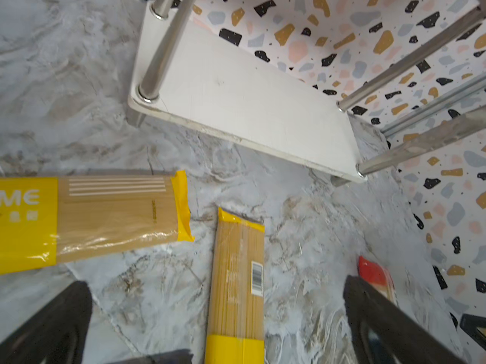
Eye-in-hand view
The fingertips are 23.3 centimetres off the table.
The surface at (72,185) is 2.7 centimetres above the table.
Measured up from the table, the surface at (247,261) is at 2.5 centimetres.
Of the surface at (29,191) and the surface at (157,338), the surface at (157,338) is lower.
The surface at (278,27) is 7.5 centimetres above the table.
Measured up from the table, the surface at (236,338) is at 2.6 centimetres.
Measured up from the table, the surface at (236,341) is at 2.7 centimetres.
